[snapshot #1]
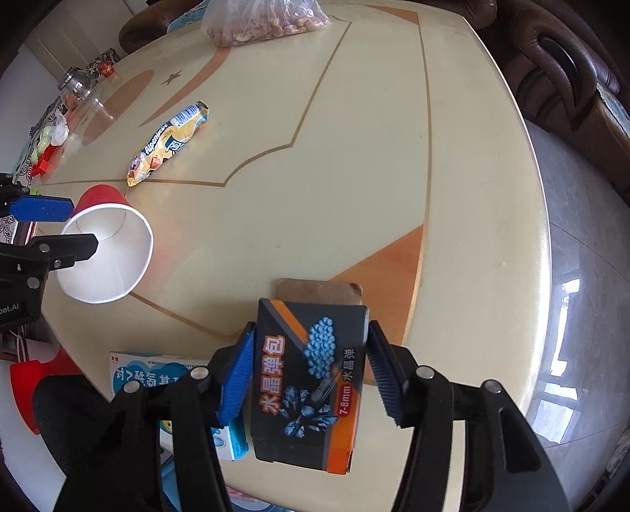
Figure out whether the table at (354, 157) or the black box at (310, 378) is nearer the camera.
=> black box
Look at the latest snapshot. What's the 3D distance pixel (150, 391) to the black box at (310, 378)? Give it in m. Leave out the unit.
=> 0.068
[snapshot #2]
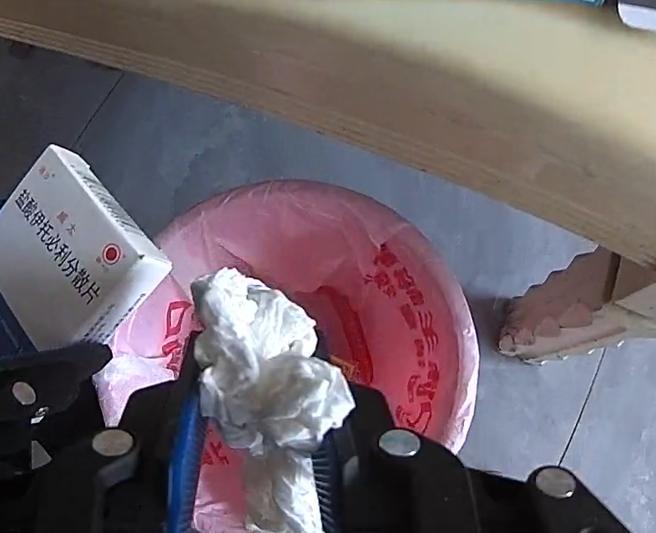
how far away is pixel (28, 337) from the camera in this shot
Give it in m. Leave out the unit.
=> 0.148
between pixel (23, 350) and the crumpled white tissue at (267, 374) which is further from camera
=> pixel (23, 350)
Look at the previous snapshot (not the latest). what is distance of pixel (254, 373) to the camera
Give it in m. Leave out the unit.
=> 0.103
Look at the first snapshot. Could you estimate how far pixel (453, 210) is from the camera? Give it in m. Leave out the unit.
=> 0.135
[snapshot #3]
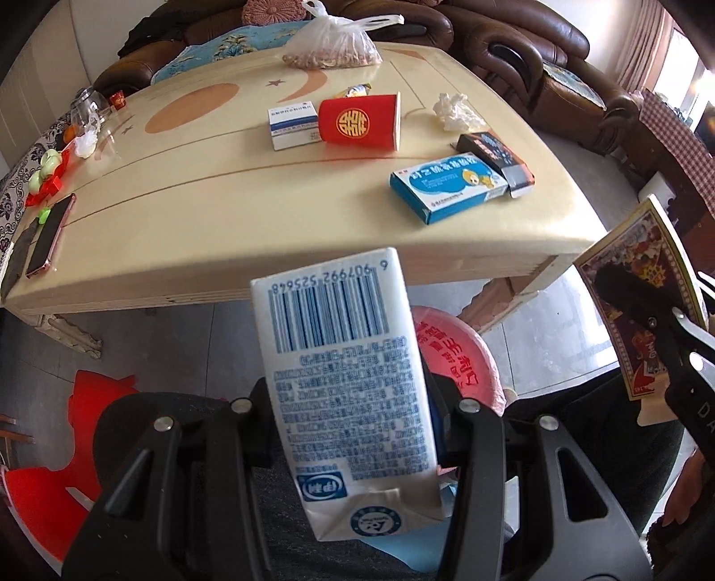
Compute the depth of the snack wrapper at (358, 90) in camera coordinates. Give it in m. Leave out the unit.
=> 0.327
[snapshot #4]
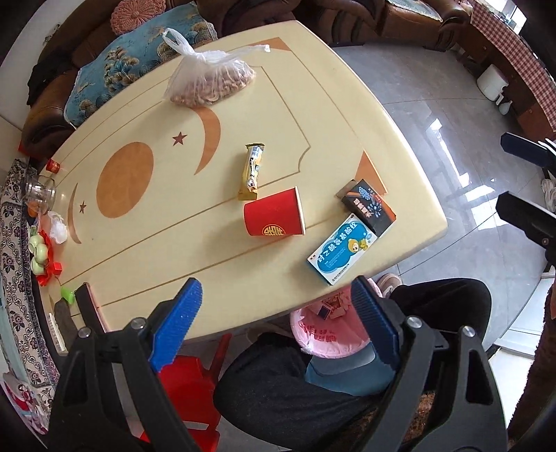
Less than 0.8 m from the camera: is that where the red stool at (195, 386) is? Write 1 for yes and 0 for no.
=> 1
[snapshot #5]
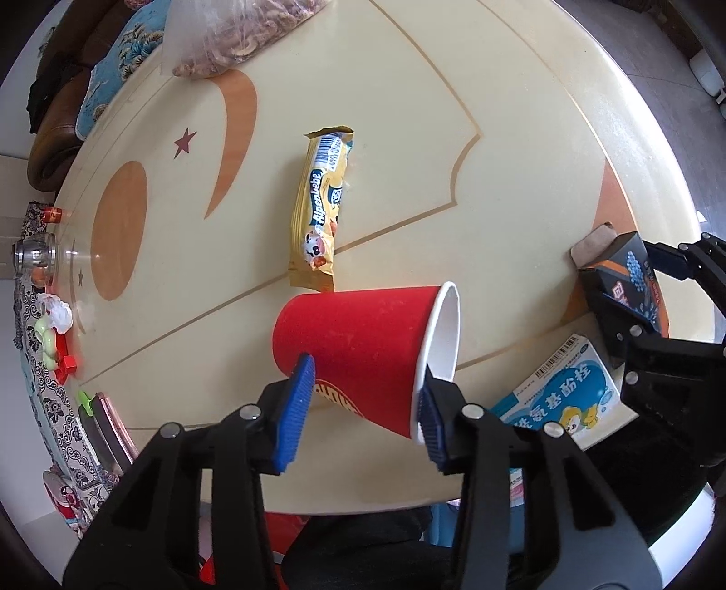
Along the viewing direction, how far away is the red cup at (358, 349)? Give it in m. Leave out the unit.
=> 0.113
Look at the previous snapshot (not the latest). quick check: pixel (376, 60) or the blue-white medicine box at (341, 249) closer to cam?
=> blue-white medicine box at (341, 249)
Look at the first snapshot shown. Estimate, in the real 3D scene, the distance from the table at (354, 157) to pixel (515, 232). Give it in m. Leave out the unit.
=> 0.128
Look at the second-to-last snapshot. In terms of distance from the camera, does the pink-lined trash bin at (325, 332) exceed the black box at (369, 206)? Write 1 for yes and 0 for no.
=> 1
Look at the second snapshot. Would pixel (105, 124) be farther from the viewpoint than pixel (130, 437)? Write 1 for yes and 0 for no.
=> 1
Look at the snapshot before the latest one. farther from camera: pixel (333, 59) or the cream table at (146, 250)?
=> pixel (333, 59)
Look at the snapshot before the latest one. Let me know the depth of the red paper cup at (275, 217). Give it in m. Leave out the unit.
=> 0.311
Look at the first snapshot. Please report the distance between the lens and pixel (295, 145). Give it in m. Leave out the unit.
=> 0.162
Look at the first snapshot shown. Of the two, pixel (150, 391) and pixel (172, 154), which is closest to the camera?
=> pixel (150, 391)
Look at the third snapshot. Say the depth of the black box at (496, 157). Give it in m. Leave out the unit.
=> 0.257
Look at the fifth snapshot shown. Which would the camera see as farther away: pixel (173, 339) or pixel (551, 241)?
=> pixel (173, 339)
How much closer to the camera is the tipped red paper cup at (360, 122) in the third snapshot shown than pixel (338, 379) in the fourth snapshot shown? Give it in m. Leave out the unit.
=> 0.270
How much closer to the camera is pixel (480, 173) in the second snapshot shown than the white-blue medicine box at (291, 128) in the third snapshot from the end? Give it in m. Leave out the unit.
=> 0.038
